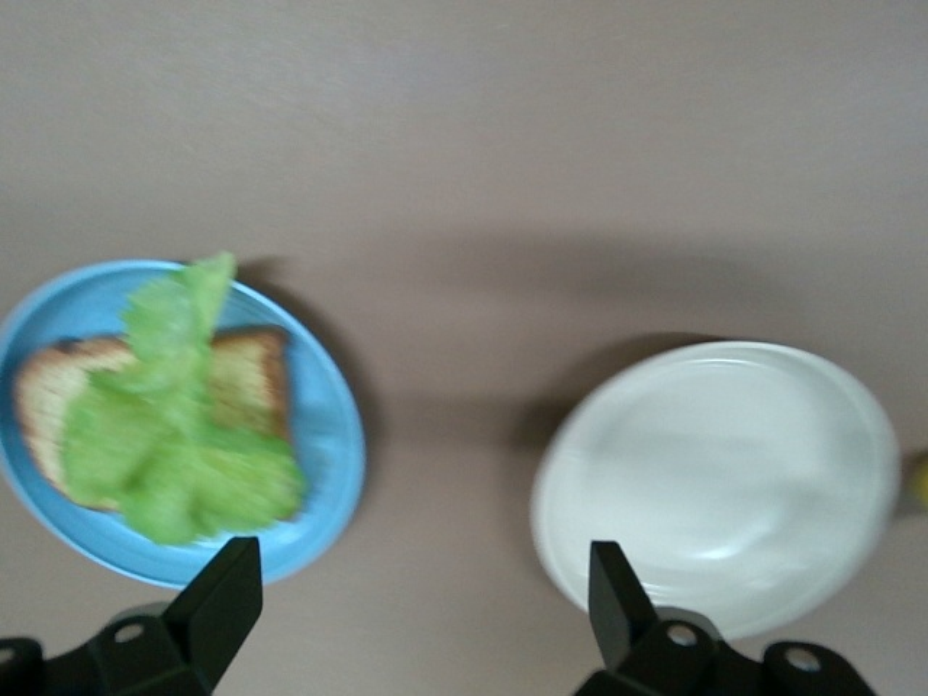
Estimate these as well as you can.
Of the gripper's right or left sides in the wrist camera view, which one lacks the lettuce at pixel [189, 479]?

Right

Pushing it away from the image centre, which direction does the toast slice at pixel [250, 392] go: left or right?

Left

